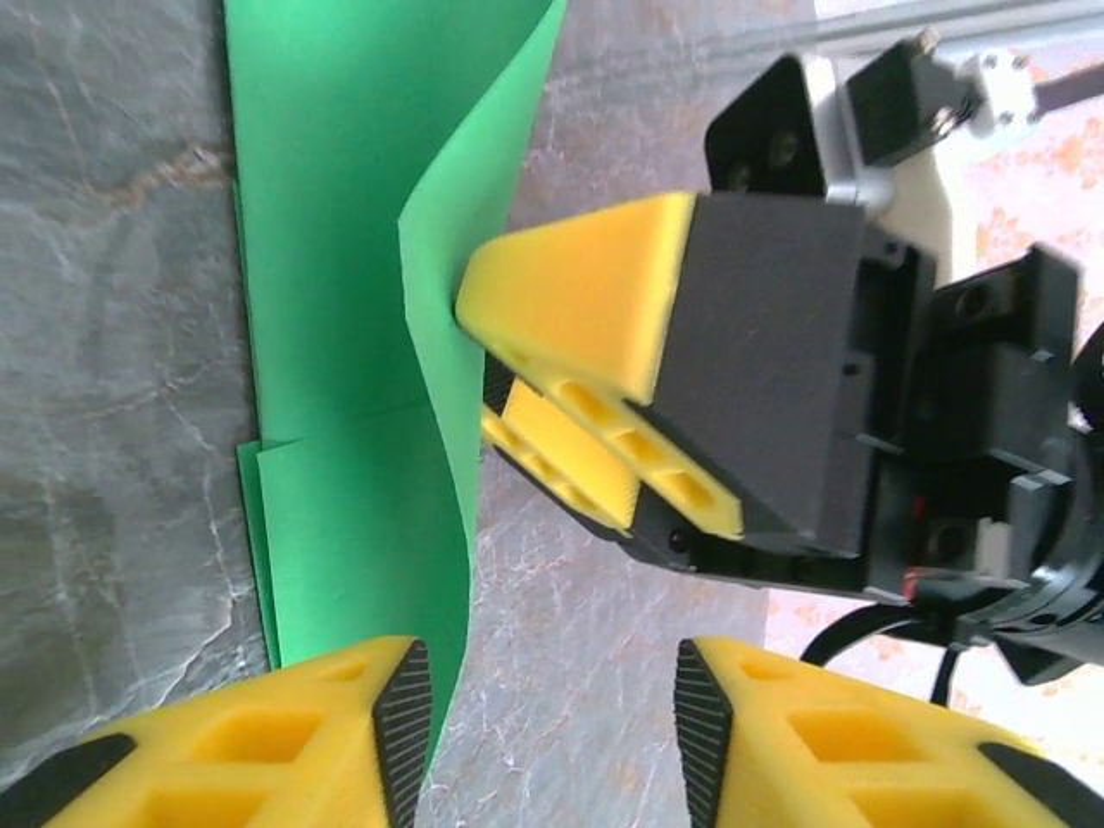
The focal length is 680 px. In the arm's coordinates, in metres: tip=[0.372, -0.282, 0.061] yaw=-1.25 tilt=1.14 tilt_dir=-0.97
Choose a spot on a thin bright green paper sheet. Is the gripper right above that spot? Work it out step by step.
Thin bright green paper sheet: at (382, 111)
Going straight down, the gripper lands at: (288, 598)
Error right in the picture ≈ 0.028 m
Error up in the picture ≈ 0.084 m
Picture right, in the arm's axes = (cos(yaw), sin(yaw)) = (cos(-1.25), sin(-1.25)) = (0.315, -0.949)
Picture up, in the arm's axes = (-sin(yaw), cos(yaw)) = (0.949, 0.315)
Move = error right × picture right + error up × picture up = 0.028 × (0.315, -0.949) + 0.084 × (0.949, 0.315) = (0.089, 0.000) m
Goal = tip + move = (0.372, -0.282) + (0.089, 0.000) = (0.461, -0.282) m
Length of the move = √(0.089² + 0.000²) = 0.089 m
Lined up (within 0.02 m)? 0.089 ≥ 0.02, so no
